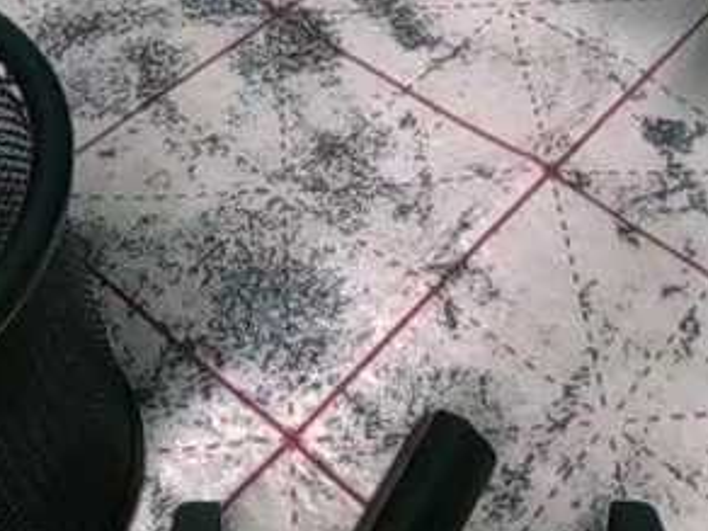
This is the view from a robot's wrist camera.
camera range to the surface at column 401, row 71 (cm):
26.9
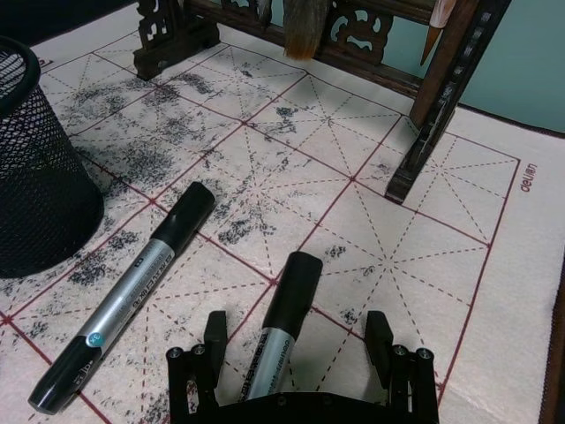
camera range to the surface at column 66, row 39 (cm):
35.5
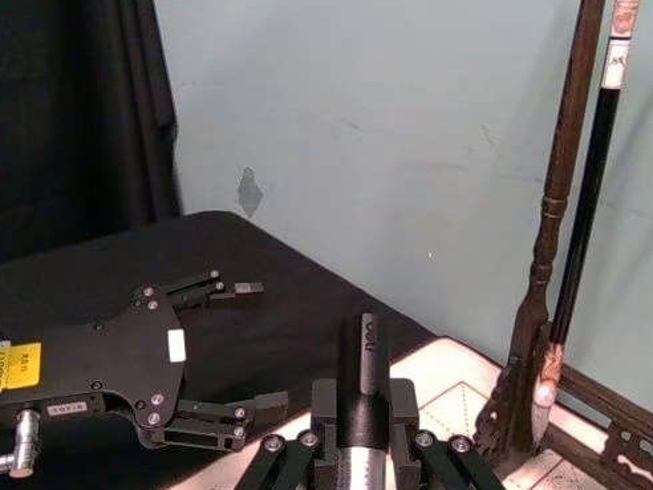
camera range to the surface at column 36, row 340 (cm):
26.0
